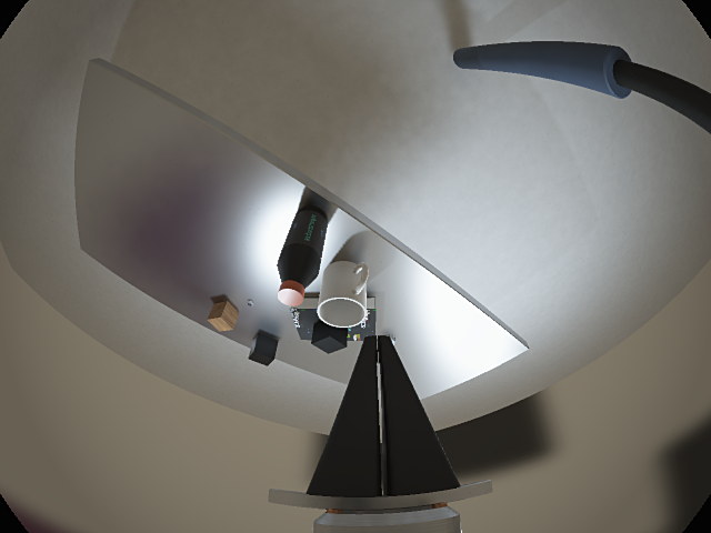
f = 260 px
deeper object, the block at (x=329, y=337) vs the bottle at (x=301, y=254): the block
range to the spot at pixel (x=332, y=279): 436mm
distance from the bottle at (x=301, y=254) to the mug at (x=343, y=287): 128mm
the mug at (x=343, y=287) z-depth: 418mm
